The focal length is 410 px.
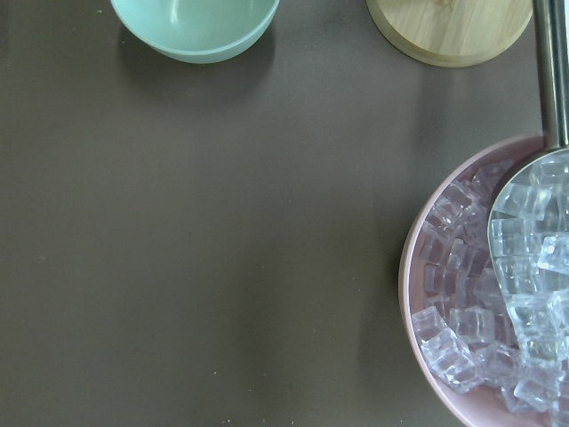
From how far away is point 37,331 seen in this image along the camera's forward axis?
1.112ft

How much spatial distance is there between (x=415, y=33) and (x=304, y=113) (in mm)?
116

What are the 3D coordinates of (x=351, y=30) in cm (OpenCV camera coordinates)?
(5.8, -16.0, 36.2)

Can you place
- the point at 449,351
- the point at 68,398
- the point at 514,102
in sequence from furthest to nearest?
the point at 514,102 → the point at 68,398 → the point at 449,351

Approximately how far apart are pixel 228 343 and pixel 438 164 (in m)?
0.23

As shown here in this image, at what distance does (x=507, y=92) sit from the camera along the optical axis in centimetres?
35.7

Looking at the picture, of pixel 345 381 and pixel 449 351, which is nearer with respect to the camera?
pixel 449 351

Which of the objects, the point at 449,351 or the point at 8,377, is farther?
the point at 8,377

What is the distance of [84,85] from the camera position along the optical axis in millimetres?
357

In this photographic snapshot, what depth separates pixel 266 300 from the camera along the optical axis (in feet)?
1.12

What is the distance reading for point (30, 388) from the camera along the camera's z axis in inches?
13.19

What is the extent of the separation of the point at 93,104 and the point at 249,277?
0.20 m

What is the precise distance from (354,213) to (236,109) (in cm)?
13.5

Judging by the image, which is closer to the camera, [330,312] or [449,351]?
[449,351]

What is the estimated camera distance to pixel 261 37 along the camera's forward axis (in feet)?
1.19

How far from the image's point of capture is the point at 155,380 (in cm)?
33.6

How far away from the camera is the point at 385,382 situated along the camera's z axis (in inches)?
13.21

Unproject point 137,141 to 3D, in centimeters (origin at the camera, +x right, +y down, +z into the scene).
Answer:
(-12.7, -6.0, 35.2)

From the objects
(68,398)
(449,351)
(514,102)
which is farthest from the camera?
(514,102)

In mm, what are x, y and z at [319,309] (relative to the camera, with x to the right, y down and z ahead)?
(28, 80, 341)

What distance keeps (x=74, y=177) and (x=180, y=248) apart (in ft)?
0.36

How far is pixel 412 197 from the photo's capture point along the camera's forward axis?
0.35 metres

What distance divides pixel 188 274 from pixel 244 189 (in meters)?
0.09
